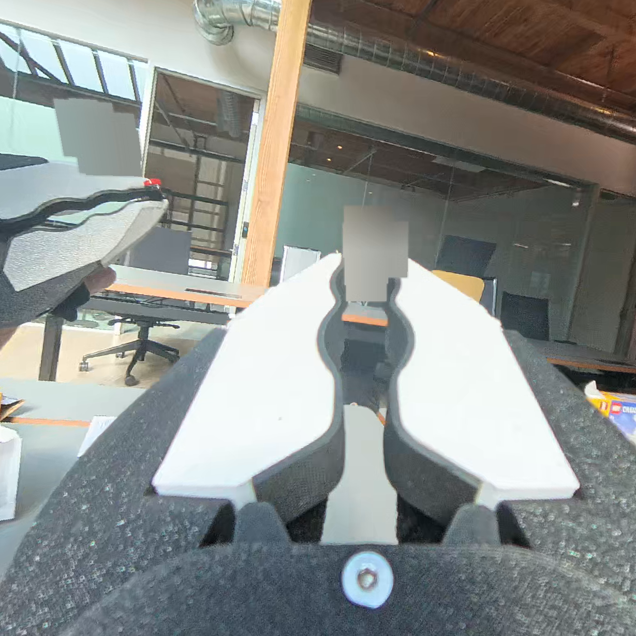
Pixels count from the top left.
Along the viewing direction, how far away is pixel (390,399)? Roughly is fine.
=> about 3 inches
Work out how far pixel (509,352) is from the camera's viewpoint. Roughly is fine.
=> about 3 inches
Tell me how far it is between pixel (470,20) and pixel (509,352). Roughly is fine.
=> about 189 inches
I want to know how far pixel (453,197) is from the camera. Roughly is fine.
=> about 173 inches
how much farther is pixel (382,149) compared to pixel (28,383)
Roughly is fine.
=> about 133 inches
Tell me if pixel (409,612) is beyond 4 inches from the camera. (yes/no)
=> no
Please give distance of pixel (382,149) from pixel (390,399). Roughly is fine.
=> about 178 inches
